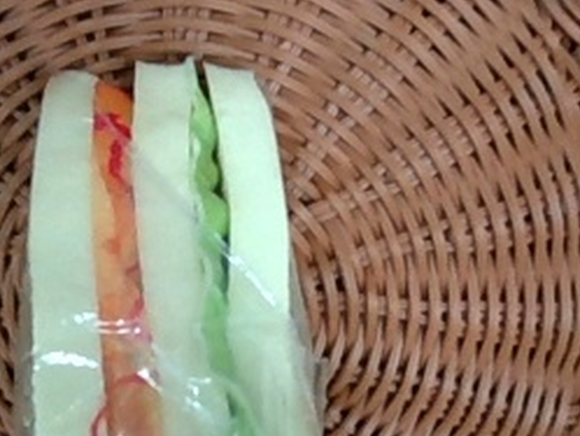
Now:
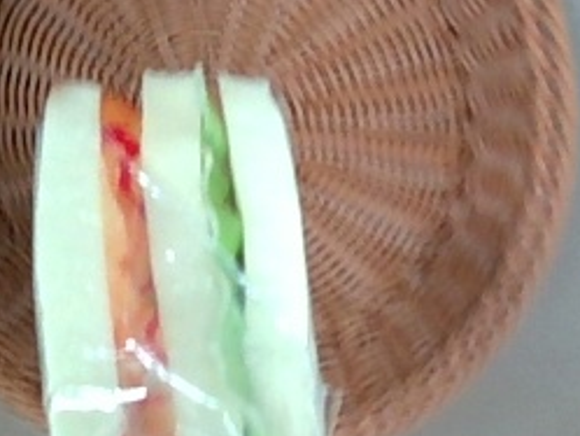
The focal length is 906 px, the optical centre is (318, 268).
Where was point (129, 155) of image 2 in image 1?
moved
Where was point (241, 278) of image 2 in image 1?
moved
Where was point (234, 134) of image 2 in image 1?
moved
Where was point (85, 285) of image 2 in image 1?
moved
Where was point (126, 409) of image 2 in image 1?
moved
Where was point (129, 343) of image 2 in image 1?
moved
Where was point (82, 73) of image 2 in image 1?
out of view
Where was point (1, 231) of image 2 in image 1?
out of view
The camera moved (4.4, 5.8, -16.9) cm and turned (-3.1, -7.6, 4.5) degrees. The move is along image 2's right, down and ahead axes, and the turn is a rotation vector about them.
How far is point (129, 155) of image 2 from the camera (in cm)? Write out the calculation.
Match in image 1: it moved, so can't triangulate
Depth by eye: about 15.0 cm
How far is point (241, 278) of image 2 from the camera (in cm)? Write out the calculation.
Match in image 1: it moved, so can't triangulate
Depth by eye: about 14.4 cm
